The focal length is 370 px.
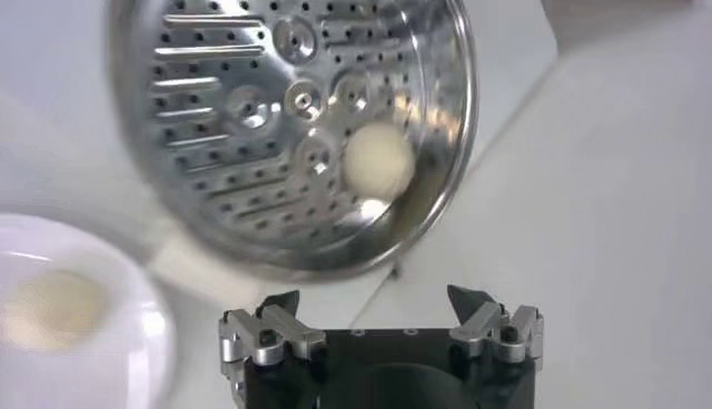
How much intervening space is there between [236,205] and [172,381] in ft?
0.907

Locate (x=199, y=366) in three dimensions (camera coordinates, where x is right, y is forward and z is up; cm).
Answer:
(-20.2, 46.2, -19.7)

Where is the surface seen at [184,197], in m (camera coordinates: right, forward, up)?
(-0.134, 0.281, 0.011)

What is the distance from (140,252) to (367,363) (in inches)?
14.53

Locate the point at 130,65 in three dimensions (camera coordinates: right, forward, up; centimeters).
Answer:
(-15.7, 25.0, 10.1)

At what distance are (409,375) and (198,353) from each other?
41.3 centimetres

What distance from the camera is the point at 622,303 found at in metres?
0.367

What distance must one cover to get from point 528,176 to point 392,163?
323mm

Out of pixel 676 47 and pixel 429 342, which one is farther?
pixel 676 47

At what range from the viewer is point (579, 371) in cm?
35.0

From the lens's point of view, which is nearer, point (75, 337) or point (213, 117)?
point (213, 117)

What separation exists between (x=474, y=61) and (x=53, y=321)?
496mm

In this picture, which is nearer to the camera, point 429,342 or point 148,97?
point 429,342

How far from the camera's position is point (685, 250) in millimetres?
364

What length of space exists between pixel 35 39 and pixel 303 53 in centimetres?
26.0

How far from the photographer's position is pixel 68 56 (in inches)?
14.11

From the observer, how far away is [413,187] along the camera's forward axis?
0.368 m

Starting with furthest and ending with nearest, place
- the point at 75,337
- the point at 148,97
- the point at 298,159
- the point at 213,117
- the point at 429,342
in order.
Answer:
the point at 75,337 > the point at 298,159 > the point at 213,117 > the point at 148,97 > the point at 429,342

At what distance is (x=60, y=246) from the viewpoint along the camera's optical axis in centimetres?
36.3

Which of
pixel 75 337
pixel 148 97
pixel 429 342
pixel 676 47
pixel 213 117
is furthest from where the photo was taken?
pixel 676 47

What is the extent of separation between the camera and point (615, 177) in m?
0.471

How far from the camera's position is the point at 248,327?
0.157 metres

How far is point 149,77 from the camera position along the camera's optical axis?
26.8cm
